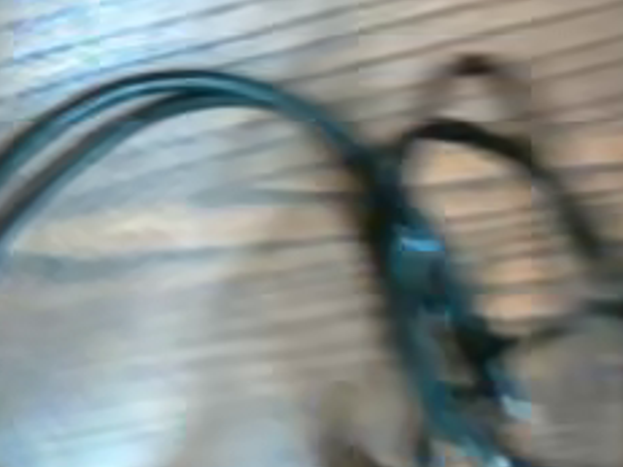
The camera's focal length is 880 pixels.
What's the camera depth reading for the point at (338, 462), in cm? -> 24.8
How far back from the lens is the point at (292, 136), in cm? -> 22.3
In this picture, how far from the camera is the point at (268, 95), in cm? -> 21.8
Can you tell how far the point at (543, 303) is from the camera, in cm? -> 26.3
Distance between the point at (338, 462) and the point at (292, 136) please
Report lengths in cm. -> 9.3
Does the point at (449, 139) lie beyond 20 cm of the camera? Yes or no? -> yes
